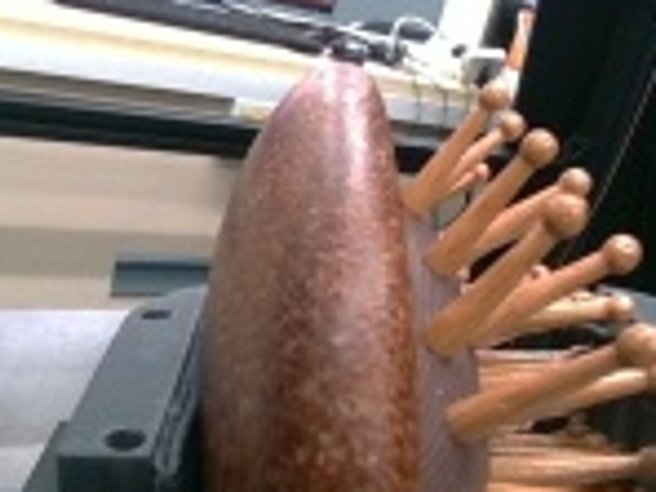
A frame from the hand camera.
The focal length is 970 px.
<question>Which object lies further away from the lens, pixel (x=166, y=82) or pixel (x=121, y=121)?</question>
<answer>pixel (x=166, y=82)</answer>
<question>depth from camera for pixel (x=542, y=308)
I need it in centimetres.</question>
<answer>10</answer>
<question>Checking: how far is pixel (x=622, y=90) from my camera right now? I need it in centimetres.</question>
<answer>134</answer>
<question>distance pixel (x=387, y=33) and pixel (x=121, y=121)
I need it in centimetres.</question>
<answer>103</answer>
<question>If I'm looking through this camera, how far away is pixel (x=246, y=55)? I need it in centimetres.</question>
<answer>145</answer>
<question>Report the point-to-point distance between pixel (x=59, y=15) and pixel (x=542, y=308). I need it in centimetres.</question>
<answer>134</answer>
